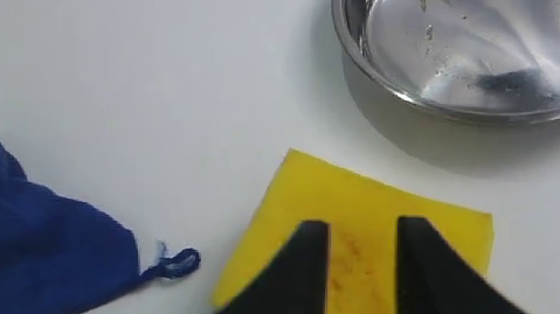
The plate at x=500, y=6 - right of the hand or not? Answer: yes
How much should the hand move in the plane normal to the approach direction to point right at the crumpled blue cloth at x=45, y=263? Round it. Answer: left 20 cm, then down 14 cm
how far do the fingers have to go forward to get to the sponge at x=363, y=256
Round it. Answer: about 15 cm
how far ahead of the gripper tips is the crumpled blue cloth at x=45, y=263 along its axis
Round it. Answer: about 22 cm
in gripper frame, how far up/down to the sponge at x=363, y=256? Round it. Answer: down 9 cm
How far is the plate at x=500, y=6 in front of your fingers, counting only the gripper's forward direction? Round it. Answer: about 37 cm
